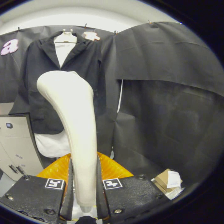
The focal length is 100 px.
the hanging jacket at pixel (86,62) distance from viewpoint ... 17.6 inches
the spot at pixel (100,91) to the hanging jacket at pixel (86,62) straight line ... 7.8 inches
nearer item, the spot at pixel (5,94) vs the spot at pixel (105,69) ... the spot at pixel (5,94)
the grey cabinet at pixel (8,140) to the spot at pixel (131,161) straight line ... 46.8 inches
